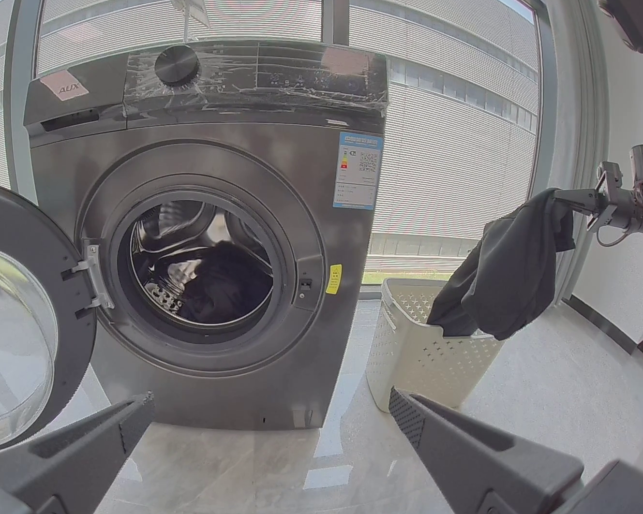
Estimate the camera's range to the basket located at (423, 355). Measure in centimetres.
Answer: 59.8 cm
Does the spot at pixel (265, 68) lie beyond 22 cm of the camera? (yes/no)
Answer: yes
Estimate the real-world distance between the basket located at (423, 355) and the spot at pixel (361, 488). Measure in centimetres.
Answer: 36.2 cm
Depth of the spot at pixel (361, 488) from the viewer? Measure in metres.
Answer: 0.471 m
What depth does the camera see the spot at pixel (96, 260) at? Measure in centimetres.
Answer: 32.6 cm
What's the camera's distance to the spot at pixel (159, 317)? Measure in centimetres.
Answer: 44.4 cm
